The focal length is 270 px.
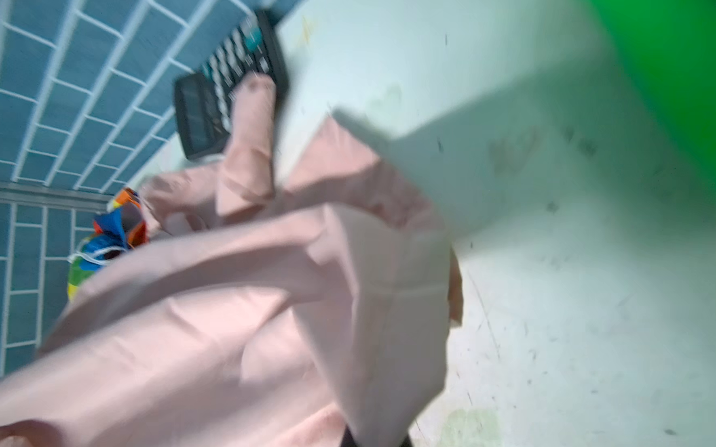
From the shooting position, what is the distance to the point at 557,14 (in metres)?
0.148

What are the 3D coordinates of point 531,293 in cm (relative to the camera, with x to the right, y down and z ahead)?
(9.5, 3.6, 14.3)

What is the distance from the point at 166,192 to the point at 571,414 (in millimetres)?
398

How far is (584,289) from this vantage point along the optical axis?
5.11 inches

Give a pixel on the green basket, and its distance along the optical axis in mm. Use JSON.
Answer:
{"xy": [691, 66], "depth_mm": 113}

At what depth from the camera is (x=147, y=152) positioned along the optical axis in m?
0.532

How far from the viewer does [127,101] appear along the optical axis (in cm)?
41.7

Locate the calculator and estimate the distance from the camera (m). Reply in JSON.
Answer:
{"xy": [229, 89], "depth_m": 0.305}

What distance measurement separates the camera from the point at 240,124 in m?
0.267

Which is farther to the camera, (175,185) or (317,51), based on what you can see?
(175,185)

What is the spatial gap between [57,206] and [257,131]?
0.642m

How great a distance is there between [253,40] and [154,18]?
0.119 m

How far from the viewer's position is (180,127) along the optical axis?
324mm

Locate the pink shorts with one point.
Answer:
(188, 319)

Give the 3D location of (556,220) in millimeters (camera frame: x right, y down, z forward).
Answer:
(106, -2, 140)

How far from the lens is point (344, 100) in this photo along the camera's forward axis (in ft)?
0.778

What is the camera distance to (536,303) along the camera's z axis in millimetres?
142

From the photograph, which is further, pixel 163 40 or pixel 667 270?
pixel 163 40

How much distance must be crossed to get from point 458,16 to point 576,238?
0.152 metres

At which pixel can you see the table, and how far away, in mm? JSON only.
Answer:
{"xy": [566, 319], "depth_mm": 133}

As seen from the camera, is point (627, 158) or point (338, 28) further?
point (338, 28)
